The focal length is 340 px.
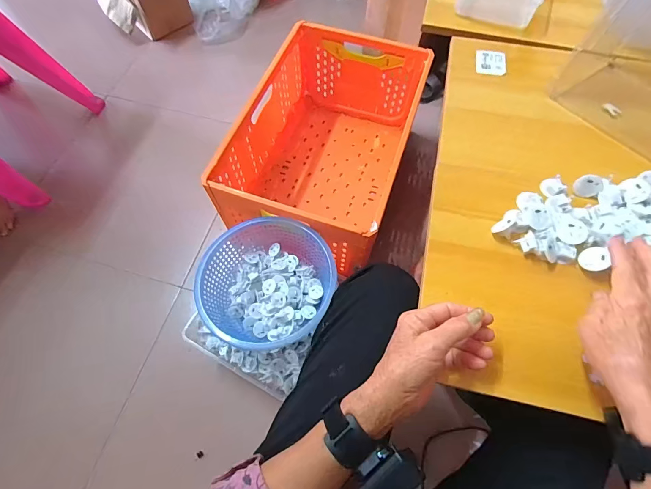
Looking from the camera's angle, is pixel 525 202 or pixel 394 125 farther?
pixel 394 125

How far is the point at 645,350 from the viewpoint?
0.29m

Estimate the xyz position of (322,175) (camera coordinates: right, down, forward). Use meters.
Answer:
(-0.010, -0.224, 1.093)

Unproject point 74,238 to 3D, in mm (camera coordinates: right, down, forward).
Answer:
(-840, -21, 1127)

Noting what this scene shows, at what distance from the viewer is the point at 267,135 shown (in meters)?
1.02

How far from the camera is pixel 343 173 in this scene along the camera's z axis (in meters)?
1.10

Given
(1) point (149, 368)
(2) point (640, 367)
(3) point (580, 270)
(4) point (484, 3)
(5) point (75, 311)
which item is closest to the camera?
(2) point (640, 367)

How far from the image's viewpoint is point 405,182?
3.545 feet

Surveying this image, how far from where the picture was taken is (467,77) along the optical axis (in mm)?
574

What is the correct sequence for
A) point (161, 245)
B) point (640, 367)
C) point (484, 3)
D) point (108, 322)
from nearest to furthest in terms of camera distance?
point (640, 367)
point (484, 3)
point (108, 322)
point (161, 245)

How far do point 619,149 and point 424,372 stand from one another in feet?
1.56

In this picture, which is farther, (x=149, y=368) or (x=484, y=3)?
(x=149, y=368)

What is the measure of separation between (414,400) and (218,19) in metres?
1.57

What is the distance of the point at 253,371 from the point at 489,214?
22.07 inches

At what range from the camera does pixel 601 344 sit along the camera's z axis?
0.30 meters

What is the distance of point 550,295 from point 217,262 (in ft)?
1.94

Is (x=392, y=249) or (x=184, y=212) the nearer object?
(x=392, y=249)

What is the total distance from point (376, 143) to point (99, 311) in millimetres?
1065

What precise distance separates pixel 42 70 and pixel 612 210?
1.38 metres

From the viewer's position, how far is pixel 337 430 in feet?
1.03

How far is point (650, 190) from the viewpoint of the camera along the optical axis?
1.447 feet

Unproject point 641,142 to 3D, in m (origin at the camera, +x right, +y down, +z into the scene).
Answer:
(0.481, -0.154, 0.511)

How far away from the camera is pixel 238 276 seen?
2.524 ft
